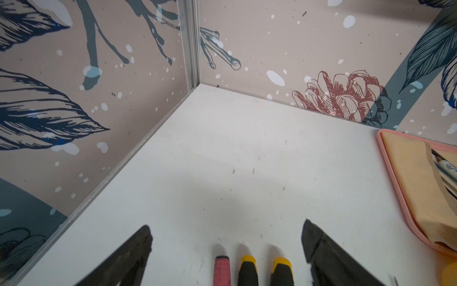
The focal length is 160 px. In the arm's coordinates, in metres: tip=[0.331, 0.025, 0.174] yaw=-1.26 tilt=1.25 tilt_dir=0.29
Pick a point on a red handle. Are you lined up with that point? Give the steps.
Red handle: at (222, 270)
Where the gripper would land if lowered straight down: (218, 272)
Error right in the image ≈ 0.005 m
Error up in the image ≈ 0.002 m
Image right, in the arm's axes = (cos(yaw), sin(yaw)) = (cos(-1.26), sin(-1.26)) = (0.306, -0.952)
Image up, in the arm's axes = (-sin(yaw), cos(yaw)) = (0.952, 0.306)
Move = error right · image right + error up · image up = 0.005 · (0.306, -0.952) + 0.002 · (0.952, 0.306) = (0.003, -0.004) m
Target = tip + move = (0.331, 0.025) + (0.003, -0.004) = (0.334, 0.021) m
Length of the move = √(0.003² + (-0.004)²) = 0.005 m
Lined up (within 0.02 m)? 0.005 < 0.02, so yes
